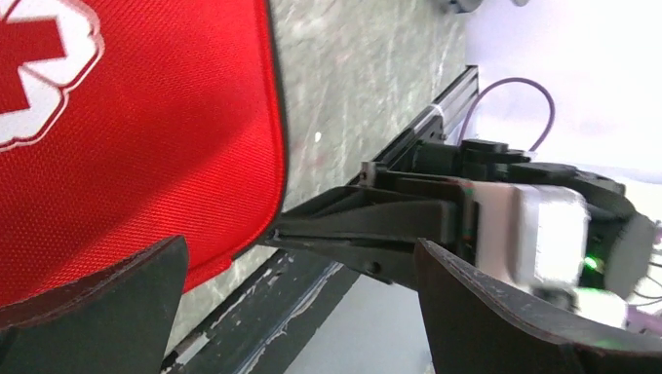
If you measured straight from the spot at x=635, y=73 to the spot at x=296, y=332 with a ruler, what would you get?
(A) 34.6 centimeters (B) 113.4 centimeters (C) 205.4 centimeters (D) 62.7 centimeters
D
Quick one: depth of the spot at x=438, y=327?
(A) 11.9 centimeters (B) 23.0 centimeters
A
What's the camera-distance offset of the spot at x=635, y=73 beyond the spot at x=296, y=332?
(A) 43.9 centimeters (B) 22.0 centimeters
B
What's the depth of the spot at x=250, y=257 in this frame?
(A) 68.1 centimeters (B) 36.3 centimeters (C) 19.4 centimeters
B
